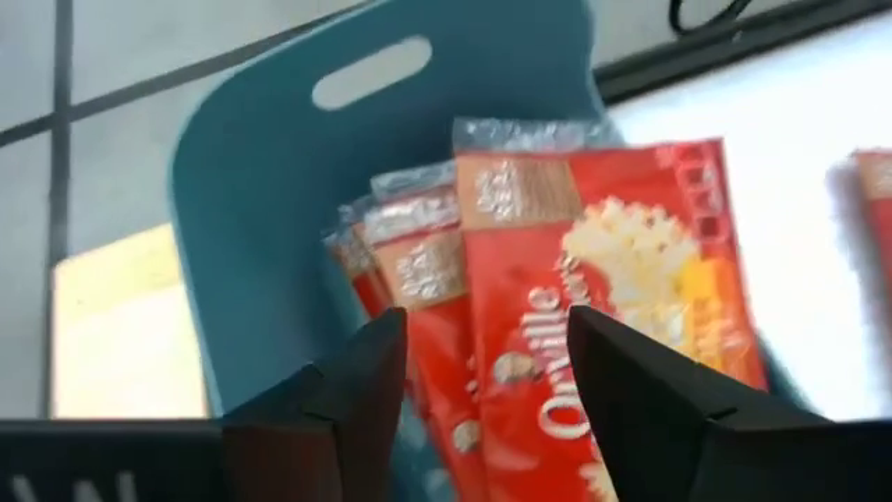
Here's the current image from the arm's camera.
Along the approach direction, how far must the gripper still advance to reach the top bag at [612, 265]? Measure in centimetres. That'd be 5.2 centimetres.
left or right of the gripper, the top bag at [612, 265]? Looks like right.
